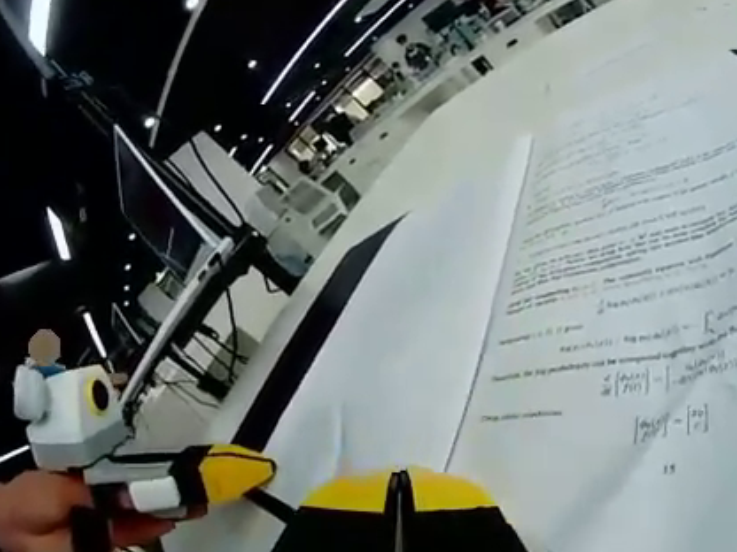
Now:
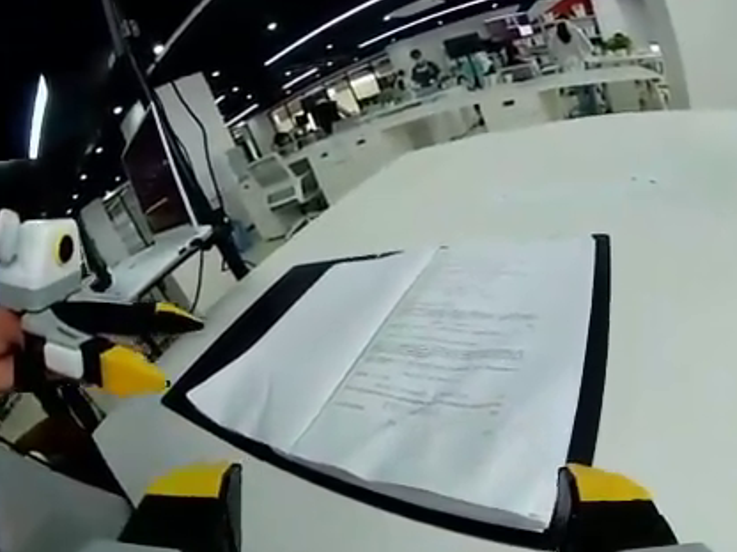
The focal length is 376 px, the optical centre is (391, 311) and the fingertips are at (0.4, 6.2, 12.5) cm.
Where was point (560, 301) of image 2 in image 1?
out of view
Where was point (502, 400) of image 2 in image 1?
out of view
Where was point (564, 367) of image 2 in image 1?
out of view
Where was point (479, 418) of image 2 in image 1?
out of view
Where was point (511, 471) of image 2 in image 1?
out of view
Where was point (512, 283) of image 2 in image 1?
[679, 117]
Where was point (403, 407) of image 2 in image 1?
[653, 376]
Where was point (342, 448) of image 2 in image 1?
[561, 532]
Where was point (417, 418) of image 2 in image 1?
[705, 389]
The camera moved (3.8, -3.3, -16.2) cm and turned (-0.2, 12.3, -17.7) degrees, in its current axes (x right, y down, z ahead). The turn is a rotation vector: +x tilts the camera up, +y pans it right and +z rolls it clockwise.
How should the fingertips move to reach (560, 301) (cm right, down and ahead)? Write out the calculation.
In image 1: out of view, so can't triangulate
Depth by eye ≈ 28.4 cm
Right of the camera ≈ 13.7 cm
Down from the camera ≈ -0.8 cm
Offset = (right, down, depth) - fingertips = (13.7, -0.8, 28.4) - (0.4, 6.2, 12.5) = (13.3, -7.0, 15.9) cm
Is that point where the fingertips would close? no
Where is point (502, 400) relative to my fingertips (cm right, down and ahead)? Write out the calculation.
In image 1: out of view, so can't triangulate
Depth by eye ≈ 22.5 cm
Right of the camera ≈ 7.0 cm
Down from the camera ≈ 5.6 cm
Offset = (right, down, depth) - fingertips = (7.0, 5.6, 22.5) - (0.4, 6.2, 12.5) = (6.6, -0.6, 10.0) cm
Is that point where the fingertips would close? no
